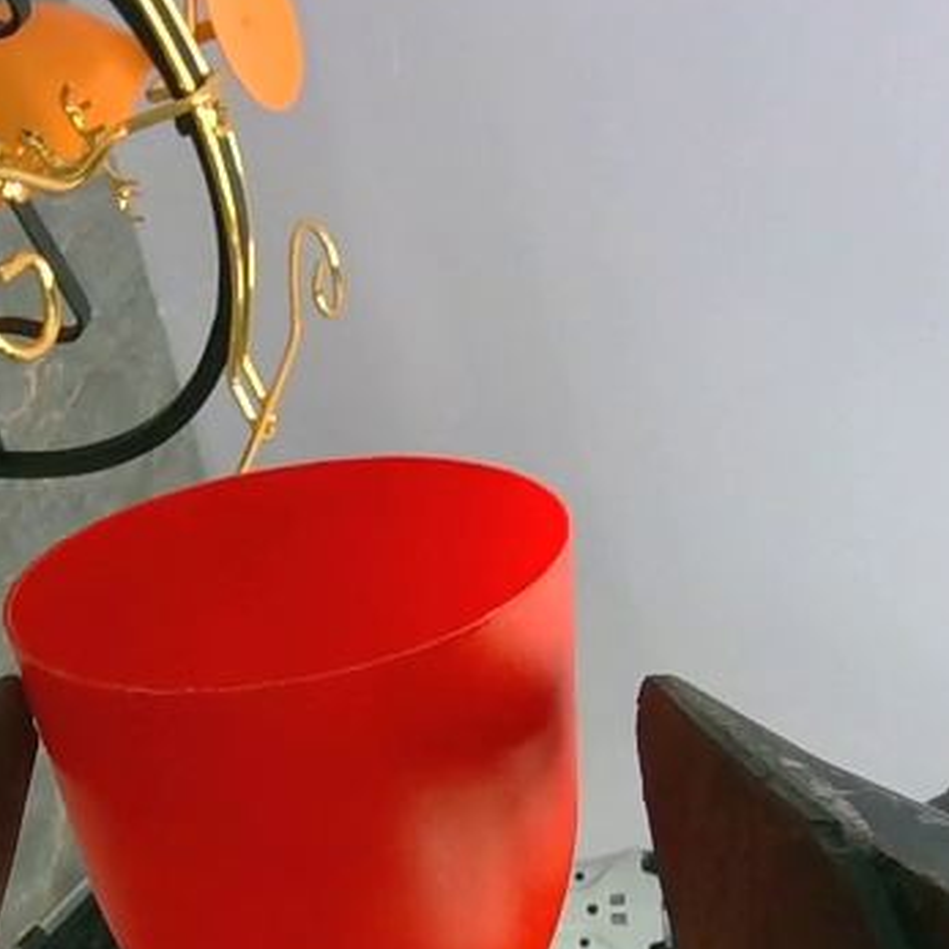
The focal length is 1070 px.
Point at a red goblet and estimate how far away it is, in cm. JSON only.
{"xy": [269, 854], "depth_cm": 12.9}
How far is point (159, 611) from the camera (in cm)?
16.6
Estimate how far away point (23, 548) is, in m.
0.658
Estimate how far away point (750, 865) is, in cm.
10.1
